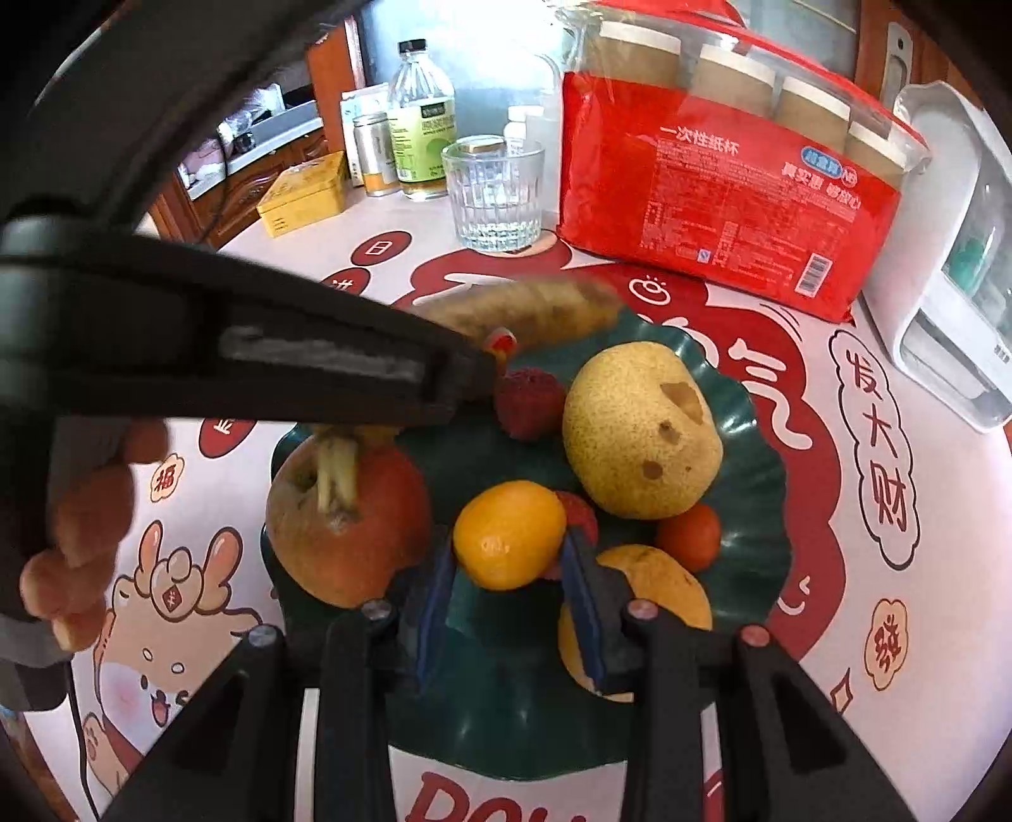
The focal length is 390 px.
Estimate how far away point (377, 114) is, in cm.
31.1
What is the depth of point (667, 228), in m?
0.240
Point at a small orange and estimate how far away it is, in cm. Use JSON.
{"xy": [507, 535], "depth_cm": 10.8}
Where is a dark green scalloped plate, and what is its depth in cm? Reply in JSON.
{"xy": [500, 709], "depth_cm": 11.8}
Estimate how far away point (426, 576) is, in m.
0.093
